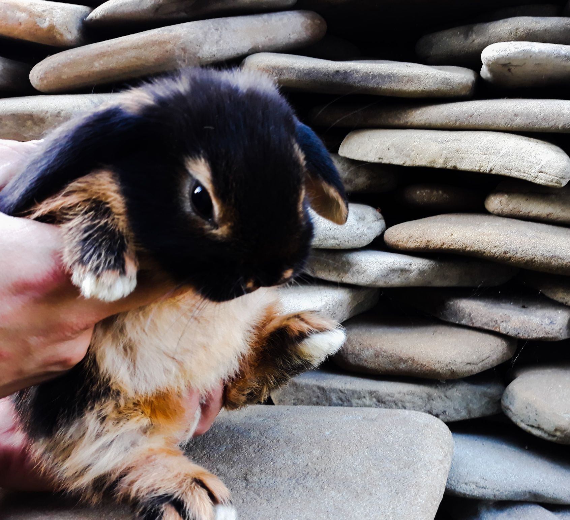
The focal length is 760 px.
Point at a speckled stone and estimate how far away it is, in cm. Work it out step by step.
Location: (175, 49)
Opposite edges: (29, 77), (324, 20)
Size in pixels = √((324 − 29)² + (77 − 20)²) = 300 px
Real size ≈ 22.0 cm
Depth = focal length × real size / size in pixels = 760 × 22.0 / 300 = 55.7 cm
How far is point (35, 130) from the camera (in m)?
0.58
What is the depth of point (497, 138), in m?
0.55
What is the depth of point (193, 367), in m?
0.40
